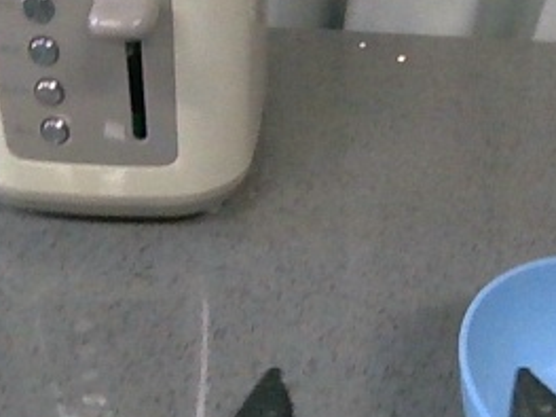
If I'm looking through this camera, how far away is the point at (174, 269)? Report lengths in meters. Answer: Approx. 0.426 m.
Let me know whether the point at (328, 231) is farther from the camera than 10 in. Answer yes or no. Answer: Yes.
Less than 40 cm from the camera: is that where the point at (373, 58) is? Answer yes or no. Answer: No.
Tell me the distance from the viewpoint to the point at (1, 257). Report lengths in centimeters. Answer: Approx. 43.2 cm.
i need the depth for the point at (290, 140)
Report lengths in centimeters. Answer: Approx. 54.2 cm.
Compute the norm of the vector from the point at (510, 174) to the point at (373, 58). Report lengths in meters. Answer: Approx. 0.188 m.
